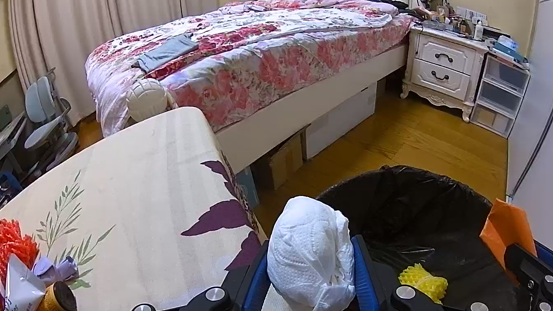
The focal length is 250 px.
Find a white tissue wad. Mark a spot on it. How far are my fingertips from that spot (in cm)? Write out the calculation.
Where the fingertips would meet: pixel (310, 249), depth ~ 13.1 cm
White tissue wad: pixel (310, 249), depth ~ 9.3 cm
Ahead = object depth - fingertip depth = 9.3 - 13.1 = -3.8 cm
Right of the fingertips ~ 0.0 cm
Down from the fingertips ~ -1.0 cm
Total distance = sqrt(ahead**2 + right**2 + down**2) = sqrt((-3.8)**2 + 0.0**2 + (-1.0)**2) = 3.9 cm
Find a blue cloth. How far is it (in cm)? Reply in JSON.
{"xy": [178, 45], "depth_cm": 53.3}
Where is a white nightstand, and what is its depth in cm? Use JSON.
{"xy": [443, 71], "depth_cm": 136.1}
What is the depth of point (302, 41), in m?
0.745
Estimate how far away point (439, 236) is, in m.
0.307
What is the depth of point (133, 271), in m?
0.132
